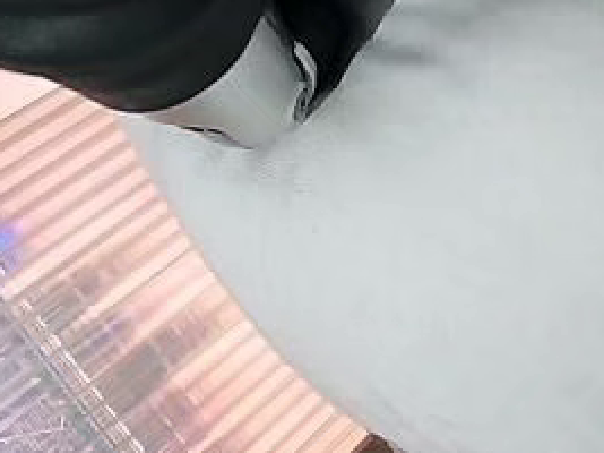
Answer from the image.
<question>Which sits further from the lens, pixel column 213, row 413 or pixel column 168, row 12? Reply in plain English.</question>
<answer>It's pixel column 213, row 413.</answer>
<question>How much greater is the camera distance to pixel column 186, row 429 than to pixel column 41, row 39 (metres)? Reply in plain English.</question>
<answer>The gap is 1.106 m.</answer>
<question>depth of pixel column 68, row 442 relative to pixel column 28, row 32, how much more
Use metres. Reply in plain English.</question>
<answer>The gap is 1.023 m.</answer>
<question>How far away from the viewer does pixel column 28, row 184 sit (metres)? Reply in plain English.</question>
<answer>Estimated at 1.066 m.</answer>
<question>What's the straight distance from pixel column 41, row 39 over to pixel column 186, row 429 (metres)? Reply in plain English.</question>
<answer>My estimate is 1.167 m.</answer>
